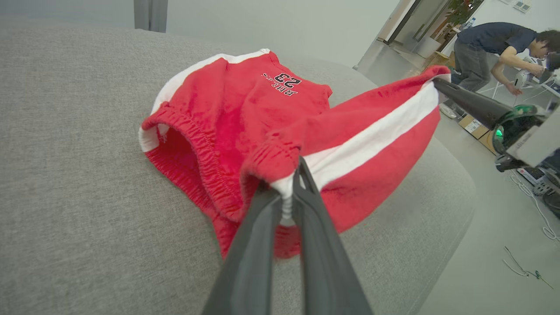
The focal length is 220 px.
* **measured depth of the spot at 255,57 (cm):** 34.4
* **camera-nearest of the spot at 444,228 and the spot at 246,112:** spot at 246,112
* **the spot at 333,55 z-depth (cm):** 101.1
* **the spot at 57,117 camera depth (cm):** 15.7
